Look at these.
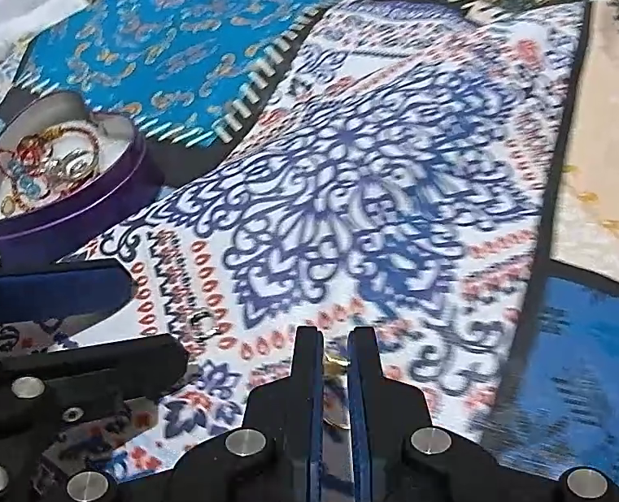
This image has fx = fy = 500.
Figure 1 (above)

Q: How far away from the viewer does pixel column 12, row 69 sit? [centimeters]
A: 33.5
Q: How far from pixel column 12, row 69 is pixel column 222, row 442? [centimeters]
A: 38.3
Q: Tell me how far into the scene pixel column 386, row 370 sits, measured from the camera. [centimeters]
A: 13.7
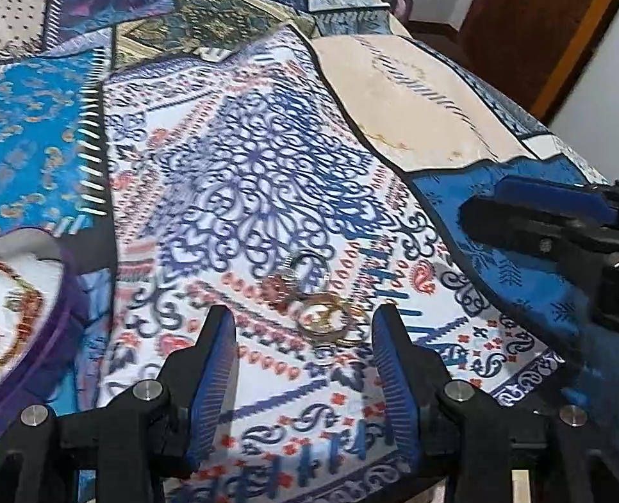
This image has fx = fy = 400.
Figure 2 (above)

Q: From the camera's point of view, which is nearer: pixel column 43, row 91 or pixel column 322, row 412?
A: pixel column 322, row 412
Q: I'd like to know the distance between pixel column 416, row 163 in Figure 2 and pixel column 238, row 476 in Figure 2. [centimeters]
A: 18.9
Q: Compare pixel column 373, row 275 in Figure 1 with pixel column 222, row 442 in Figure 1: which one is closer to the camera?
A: pixel column 222, row 442 in Figure 1
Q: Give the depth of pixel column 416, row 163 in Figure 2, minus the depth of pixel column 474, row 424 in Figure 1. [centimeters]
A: 10.1
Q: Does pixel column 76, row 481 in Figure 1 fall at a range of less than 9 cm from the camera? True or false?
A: True.
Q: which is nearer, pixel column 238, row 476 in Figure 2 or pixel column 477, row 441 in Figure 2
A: pixel column 477, row 441 in Figure 2
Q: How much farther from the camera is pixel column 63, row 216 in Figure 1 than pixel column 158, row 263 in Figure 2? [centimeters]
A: 5.5
